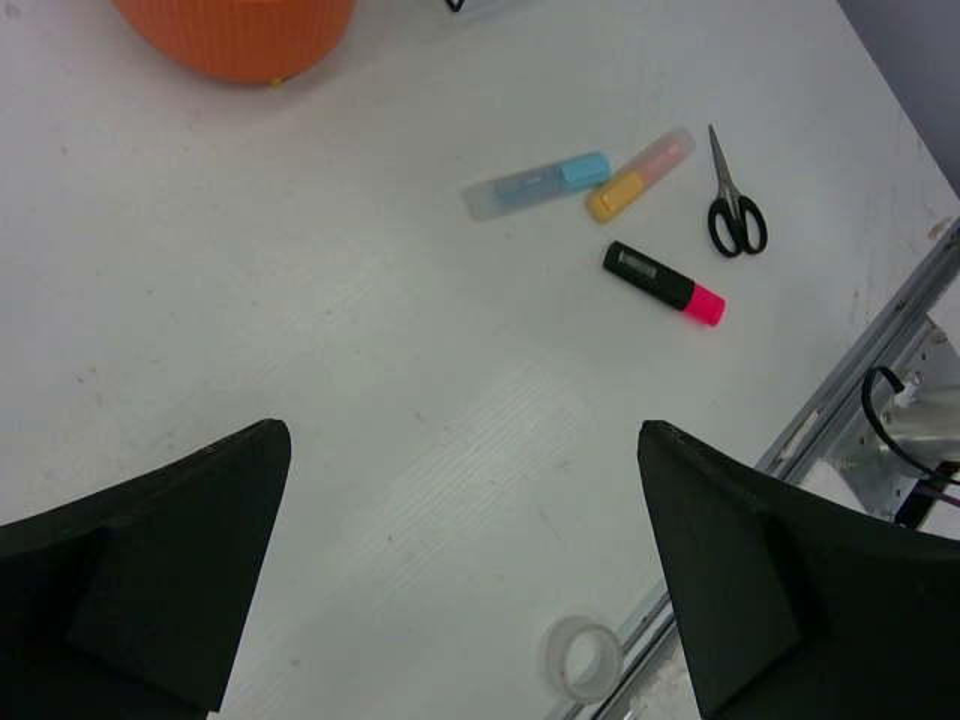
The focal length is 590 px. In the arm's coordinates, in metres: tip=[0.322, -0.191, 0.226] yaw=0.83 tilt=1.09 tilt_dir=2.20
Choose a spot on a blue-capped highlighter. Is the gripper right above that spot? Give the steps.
Blue-capped highlighter: at (501, 195)
Where the gripper would land: (345, 451)
Error right in the picture ≈ 0.099 m
Error up in the picture ≈ 0.178 m
Picture right, in the arm's axes = (cos(yaw), sin(yaw)) = (cos(0.83), sin(0.83)) = (0.675, 0.738)
Picture up, in the arm's axes = (-sin(yaw), cos(yaw)) = (-0.738, 0.675)
Move = error right × picture right + error up × picture up = 0.099 × (0.675, 0.738) + 0.178 × (-0.738, 0.675) = (-0.065, 0.193) m
Goal = tip + move = (0.322, -0.191) + (-0.065, 0.193) = (0.257, 0.002) m
Distance to move = √((-0.065)² + 0.193²) = 0.204 m
Lined up (within 0.02 m)? 0.204 ≥ 0.02, so no
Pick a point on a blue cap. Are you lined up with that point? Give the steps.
Blue cap: at (588, 171)
Where the gripper would land: (345, 451)
Error right in the picture ≈ 0.165 m
Error up in the picture ≈ 0.204 m
Picture right, in the arm's axes = (cos(yaw), sin(yaw)) = (cos(0.83), sin(0.83)) = (0.675, 0.738)
Picture up, in the arm's axes = (-sin(yaw), cos(yaw)) = (-0.738, 0.675)
Move = error right × picture right + error up × picture up = 0.165 × (0.675, 0.738) + 0.204 × (-0.738, 0.675) = (-0.039, 0.259) m
Goal = tip + move = (0.322, -0.191) + (-0.039, 0.259) = (0.283, 0.068) m
Distance to move = √((-0.039)² + 0.259²) = 0.262 m
Lined up (within 0.02 m)? 0.262 ≥ 0.02, so no
